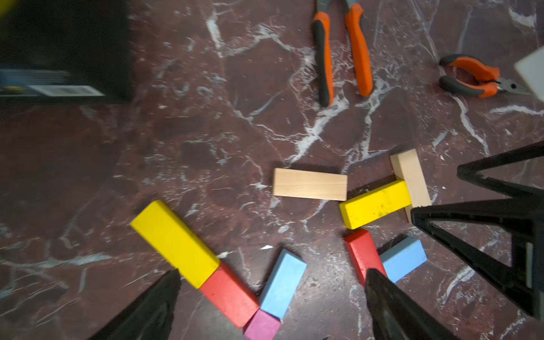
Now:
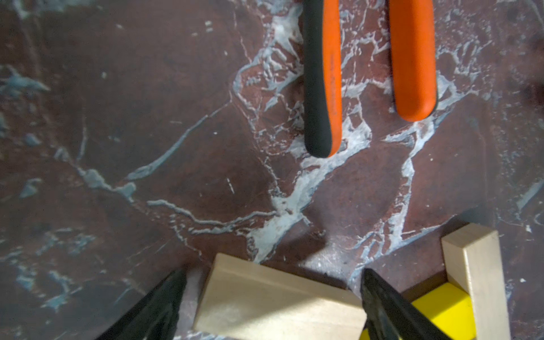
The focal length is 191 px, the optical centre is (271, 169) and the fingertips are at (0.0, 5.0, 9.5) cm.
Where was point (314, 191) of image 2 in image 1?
[324, 126]
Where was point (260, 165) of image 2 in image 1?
[300, 113]
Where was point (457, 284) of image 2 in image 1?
[399, 178]
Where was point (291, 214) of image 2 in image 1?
[314, 136]
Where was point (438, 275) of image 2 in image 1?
[390, 176]
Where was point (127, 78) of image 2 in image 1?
[251, 77]
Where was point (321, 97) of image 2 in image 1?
[325, 84]
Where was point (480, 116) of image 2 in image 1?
[403, 97]
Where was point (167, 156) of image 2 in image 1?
[264, 107]
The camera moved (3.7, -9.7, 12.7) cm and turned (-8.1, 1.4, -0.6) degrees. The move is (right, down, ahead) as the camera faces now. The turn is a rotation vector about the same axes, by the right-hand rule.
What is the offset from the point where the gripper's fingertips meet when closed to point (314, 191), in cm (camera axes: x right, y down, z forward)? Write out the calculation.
Same point in image 1: (324, 126)
Lens distortion: small, but non-square pixels can throw off triangulation
Estimated depth ≈ 11.0 cm
Right of the camera = (x - centre x) · depth / focal length = (314 - 271) · 11.0 / 191 = 2.5 cm
Down from the camera = (y - centre y) · depth / focal length = (191 - 169) · 11.0 / 191 = 1.3 cm
Offset = (right, down, depth) - fingertips = (2.5, 1.3, 11.0) - (0.0, 5.0, 9.5) = (2.5, -3.7, 1.5) cm
Would the fingertips close on that exact spot? no
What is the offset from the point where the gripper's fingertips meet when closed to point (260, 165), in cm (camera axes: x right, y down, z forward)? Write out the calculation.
Same point in image 1: (300, 113)
Lens distortion: small, but non-square pixels can throw off triangulation
Estimated depth ≈ 10.2 cm
Right of the camera = (x - centre x) · depth / focal length = (260 - 271) · 10.2 / 191 = -0.6 cm
Down from the camera = (y - centre y) · depth / focal length = (165 - 169) · 10.2 / 191 = -0.2 cm
Offset = (right, down, depth) - fingertips = (-0.6, -0.2, 10.2) - (0.0, 5.0, 9.5) = (-0.6, -5.2, 0.7) cm
Would the fingertips close on that exact spot? no
